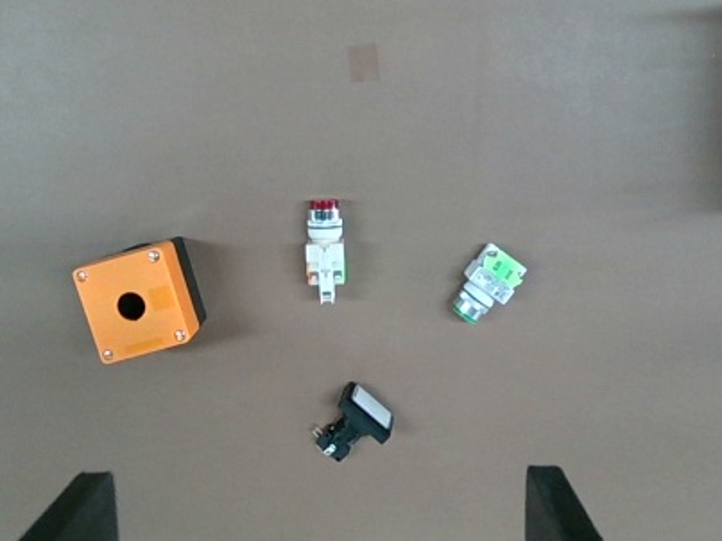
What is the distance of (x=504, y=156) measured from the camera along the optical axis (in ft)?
1.872

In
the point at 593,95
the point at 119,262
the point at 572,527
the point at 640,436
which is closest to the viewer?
the point at 572,527

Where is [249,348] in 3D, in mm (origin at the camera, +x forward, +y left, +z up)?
(602, 95, -66)

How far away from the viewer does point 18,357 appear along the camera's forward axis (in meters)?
0.602

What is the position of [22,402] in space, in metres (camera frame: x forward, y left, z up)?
(0.610, 0.293, -0.113)

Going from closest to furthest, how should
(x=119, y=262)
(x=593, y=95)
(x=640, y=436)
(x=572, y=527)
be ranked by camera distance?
(x=572, y=527)
(x=119, y=262)
(x=593, y=95)
(x=640, y=436)

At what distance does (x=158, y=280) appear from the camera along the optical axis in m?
0.527

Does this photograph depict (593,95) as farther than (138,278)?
Yes

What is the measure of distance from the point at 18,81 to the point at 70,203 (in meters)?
0.107

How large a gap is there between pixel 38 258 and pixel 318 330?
243 millimetres

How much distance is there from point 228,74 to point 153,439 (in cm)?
32.1

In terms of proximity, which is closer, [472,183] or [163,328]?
[163,328]

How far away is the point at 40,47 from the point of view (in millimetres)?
551

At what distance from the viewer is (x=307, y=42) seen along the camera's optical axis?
1.809 ft

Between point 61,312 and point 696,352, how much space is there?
0.547 meters

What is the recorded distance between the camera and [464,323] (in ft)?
1.962

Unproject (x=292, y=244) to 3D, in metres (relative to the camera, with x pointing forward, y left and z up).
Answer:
(0.584, 0.057, 0.023)

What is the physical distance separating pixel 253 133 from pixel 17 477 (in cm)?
36.8

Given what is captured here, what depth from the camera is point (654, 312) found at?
23.51 inches

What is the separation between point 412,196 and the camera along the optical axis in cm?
57.7

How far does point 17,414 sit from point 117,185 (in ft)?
0.726

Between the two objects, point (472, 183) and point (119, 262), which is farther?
point (472, 183)

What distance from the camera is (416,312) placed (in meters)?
0.596
